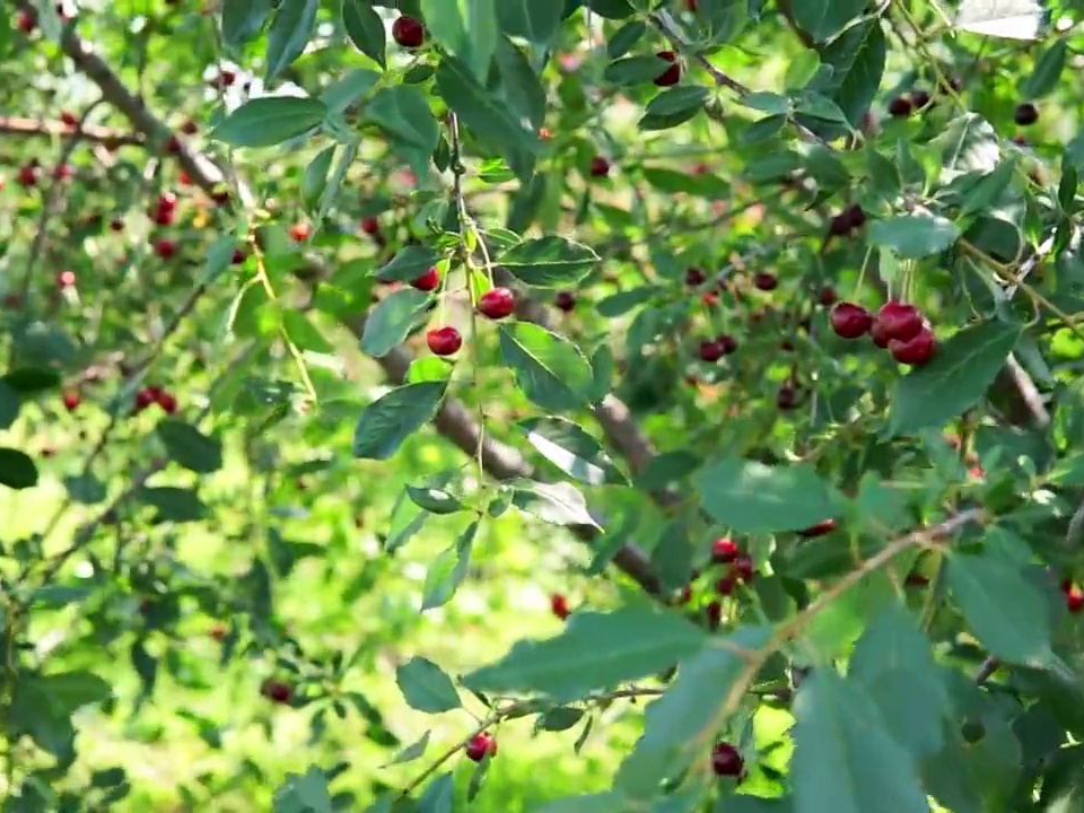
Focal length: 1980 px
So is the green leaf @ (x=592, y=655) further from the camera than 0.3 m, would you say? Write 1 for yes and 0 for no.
1
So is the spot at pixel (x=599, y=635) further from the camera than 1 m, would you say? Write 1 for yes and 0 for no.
0
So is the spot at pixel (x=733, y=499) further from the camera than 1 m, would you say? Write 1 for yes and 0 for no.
0
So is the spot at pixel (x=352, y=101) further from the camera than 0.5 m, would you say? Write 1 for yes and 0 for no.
1
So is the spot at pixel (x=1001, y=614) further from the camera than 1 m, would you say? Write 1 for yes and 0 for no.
0
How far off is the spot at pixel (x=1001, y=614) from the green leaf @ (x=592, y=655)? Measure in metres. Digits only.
0.151
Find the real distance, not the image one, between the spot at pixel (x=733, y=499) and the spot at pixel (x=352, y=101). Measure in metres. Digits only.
0.238
